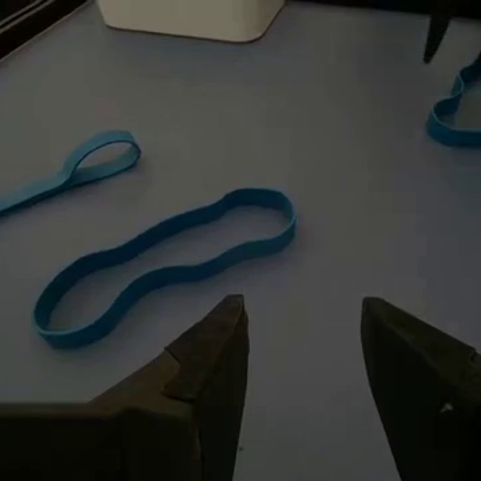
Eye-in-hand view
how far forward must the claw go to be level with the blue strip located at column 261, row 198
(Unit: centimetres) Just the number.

17.3

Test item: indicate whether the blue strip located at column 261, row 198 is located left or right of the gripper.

left

